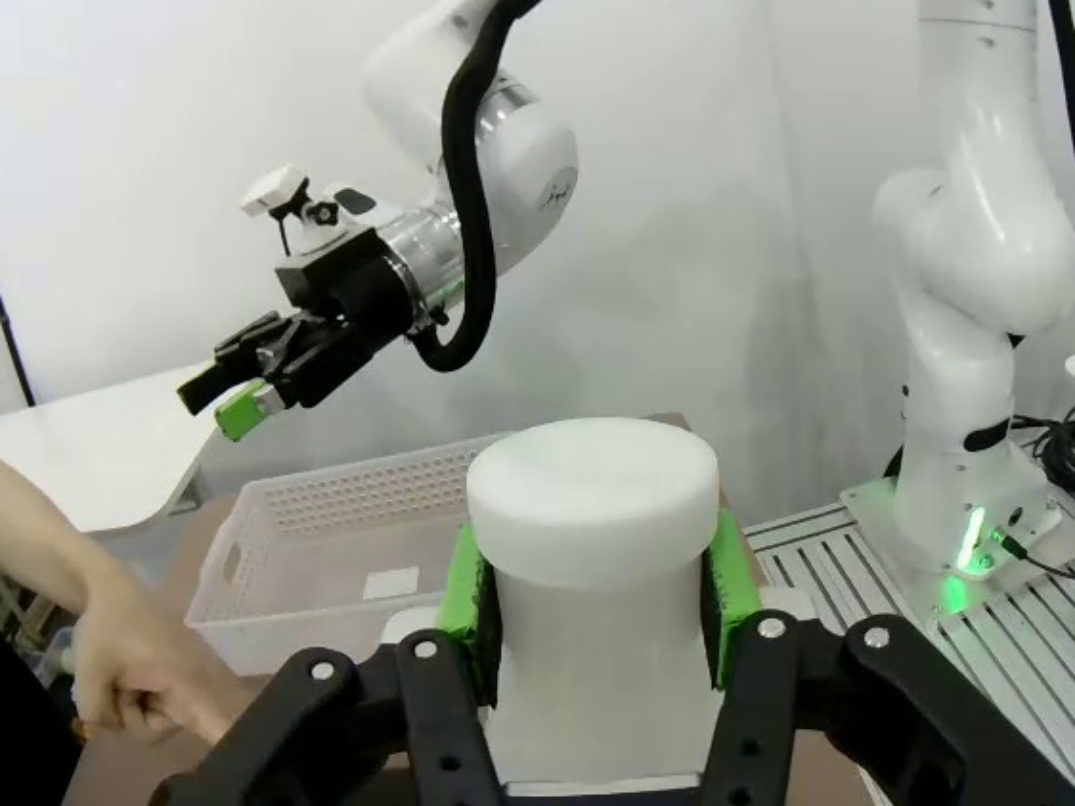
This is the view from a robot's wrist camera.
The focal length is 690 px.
1. need width of the white cap at x=593, y=502
A) 8.5 centimetres
B) 4.7 centimetres
B
